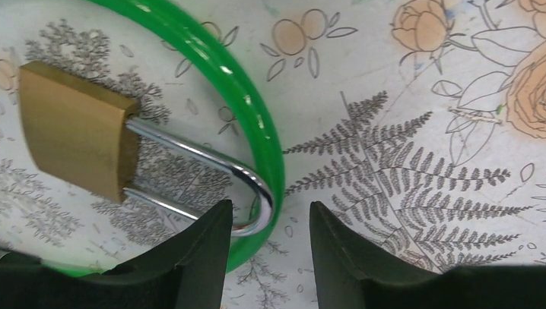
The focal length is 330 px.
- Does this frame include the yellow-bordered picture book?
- no
